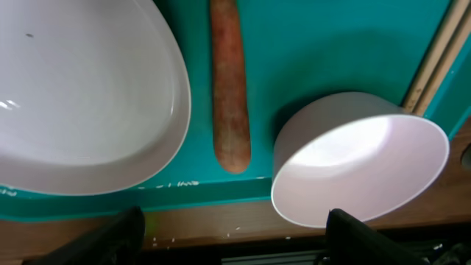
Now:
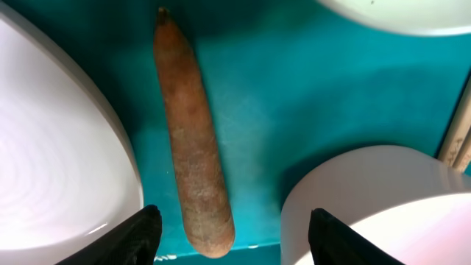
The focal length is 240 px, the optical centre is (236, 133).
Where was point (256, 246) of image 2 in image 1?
[263, 177]
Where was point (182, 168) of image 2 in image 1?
[221, 94]
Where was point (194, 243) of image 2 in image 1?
[222, 158]
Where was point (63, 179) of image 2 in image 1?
[124, 105]
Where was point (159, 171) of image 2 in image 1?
[195, 104]
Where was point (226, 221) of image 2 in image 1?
[247, 140]
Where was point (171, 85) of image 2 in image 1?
[221, 29]
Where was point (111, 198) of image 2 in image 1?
[158, 124]
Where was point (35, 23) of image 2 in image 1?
out of view
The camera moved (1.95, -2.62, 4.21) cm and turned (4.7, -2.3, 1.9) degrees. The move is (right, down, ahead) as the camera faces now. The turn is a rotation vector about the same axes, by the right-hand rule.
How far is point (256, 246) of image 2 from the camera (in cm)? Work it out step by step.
Same point in image 1: (263, 177)
Lens distortion: small
Corrected for the turn = (263, 177) rotated by (-4.7, 2.3, -1.9) degrees = (275, 197)
Parallax in y = 197 - 246 = -49 px
Pixels from centre = 197 - 133 = 64 px
Depth = (focal length · move down - pixels from centre · move ahead) / parallax = (240 · (-2.62) - 64 · 4.21) / (-49) = (-628.8 - 269.44) / (-49) = -898.24 / (-49) = 18.3 cm
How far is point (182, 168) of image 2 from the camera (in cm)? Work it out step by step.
Same point in image 1: (221, 94)
Lens distortion: small
Corrected for the turn = (221, 94) rotated by (-4.7, 2.3, -1.9) degrees = (230, 114)
Parallax in y = 114 - 168 = -54 px
Pixels from centre = 114 - 133 = -19 px
Depth = (focal length · move down - pixels from centre · move ahead) / parallax = (240 · (-2.62) - (-19) · 4.21) / (-54) = (-628.8 - (-79.99)) / (-54) = -548.81 / (-54) = 10.2 cm
